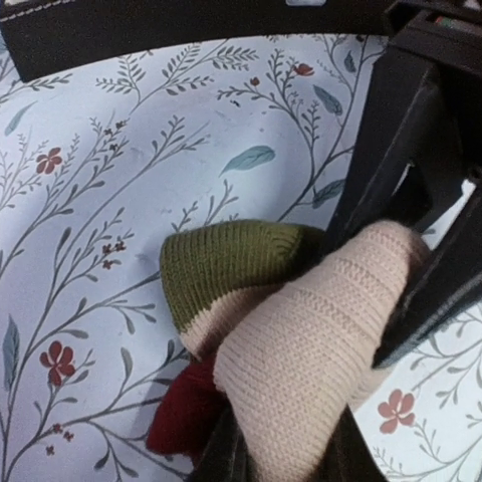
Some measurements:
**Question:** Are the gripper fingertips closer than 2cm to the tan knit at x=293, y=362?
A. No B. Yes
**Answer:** A

